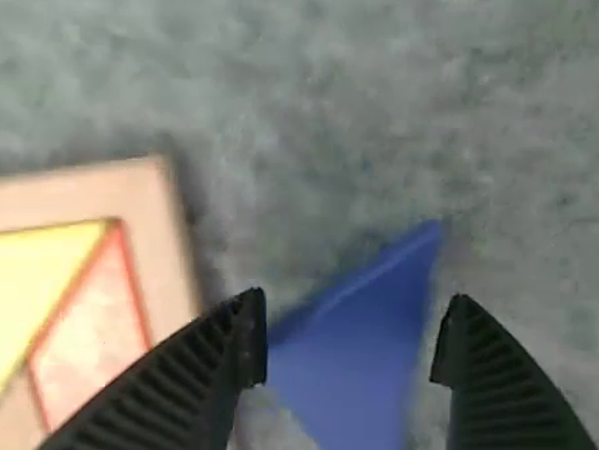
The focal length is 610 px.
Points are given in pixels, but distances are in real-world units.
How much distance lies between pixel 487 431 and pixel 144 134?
0.086 m

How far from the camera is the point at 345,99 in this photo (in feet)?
0.403

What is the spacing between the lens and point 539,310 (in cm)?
13.2

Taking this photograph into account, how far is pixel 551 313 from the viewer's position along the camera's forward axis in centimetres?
13.2

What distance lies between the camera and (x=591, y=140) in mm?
122

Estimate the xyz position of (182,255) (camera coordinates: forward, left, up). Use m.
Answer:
(0.128, 0.025, -0.006)

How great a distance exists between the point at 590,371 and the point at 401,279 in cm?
5.2

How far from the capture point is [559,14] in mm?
116

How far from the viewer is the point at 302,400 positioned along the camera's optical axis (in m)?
0.128

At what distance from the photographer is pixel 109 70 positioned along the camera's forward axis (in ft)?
0.408

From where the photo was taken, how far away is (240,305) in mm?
117

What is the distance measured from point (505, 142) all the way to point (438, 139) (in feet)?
0.044

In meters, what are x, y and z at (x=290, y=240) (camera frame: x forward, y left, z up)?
(0.132, 0.002, -0.003)

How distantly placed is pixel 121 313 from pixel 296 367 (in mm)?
39

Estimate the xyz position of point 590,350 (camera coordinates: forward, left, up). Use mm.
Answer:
(134, -62, -27)

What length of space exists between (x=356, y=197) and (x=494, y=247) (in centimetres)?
3.1

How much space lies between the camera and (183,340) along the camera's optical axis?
10.7 cm

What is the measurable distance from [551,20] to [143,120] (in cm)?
8.3
